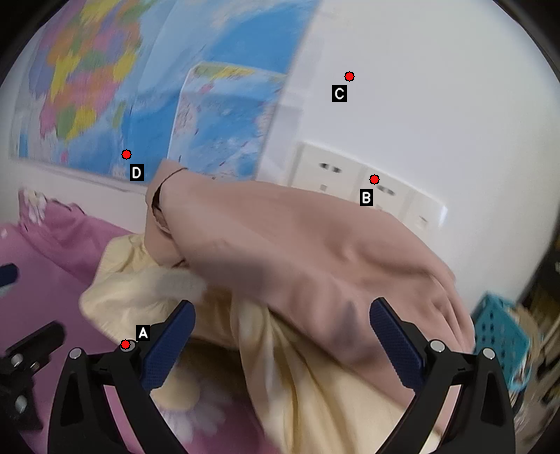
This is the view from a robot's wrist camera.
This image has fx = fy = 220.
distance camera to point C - 245 millimetres.
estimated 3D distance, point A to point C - 380 millimetres.
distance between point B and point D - 418 millimetres.
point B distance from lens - 306 millimetres.
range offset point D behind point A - 224 millimetres.
